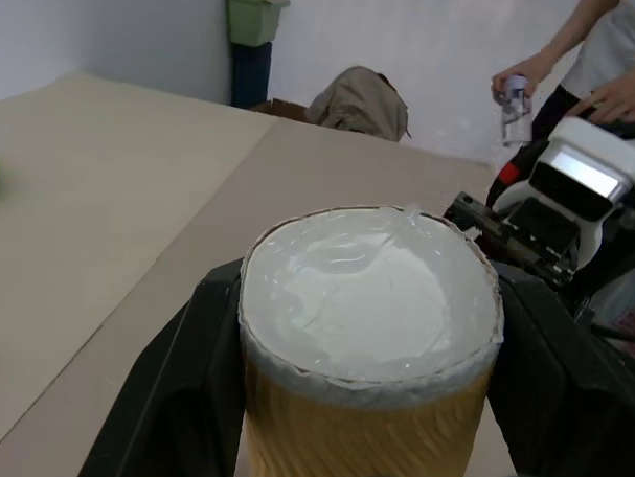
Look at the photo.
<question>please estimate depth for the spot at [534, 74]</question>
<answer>898 millimetres</answer>
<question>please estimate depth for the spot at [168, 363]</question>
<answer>63 millimetres</answer>
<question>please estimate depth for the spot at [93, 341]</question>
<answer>304 millimetres</answer>
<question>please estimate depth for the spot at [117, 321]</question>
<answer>321 millimetres</answer>
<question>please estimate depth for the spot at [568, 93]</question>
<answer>951 millimetres</answer>
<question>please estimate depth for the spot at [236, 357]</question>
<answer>74 millimetres</answer>
